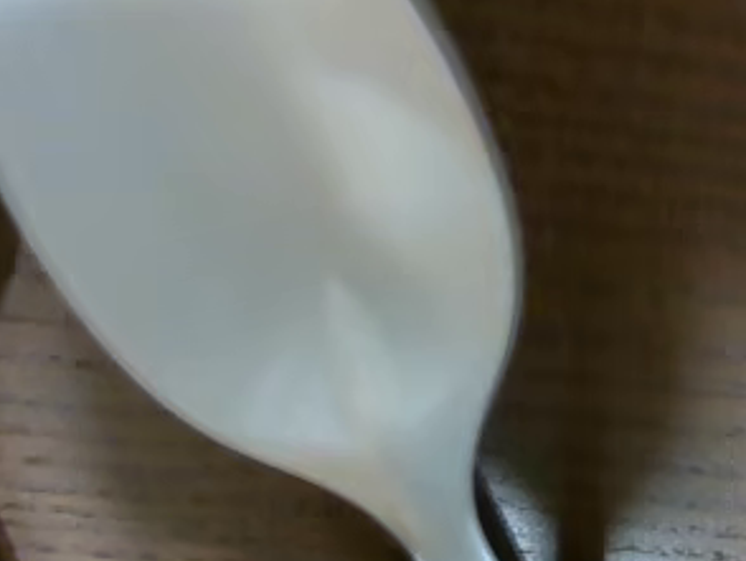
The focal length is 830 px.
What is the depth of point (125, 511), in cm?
9.0
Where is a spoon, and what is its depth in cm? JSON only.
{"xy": [237, 145], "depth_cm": 7.0}
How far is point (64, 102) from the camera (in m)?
0.069
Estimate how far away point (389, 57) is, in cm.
6.9
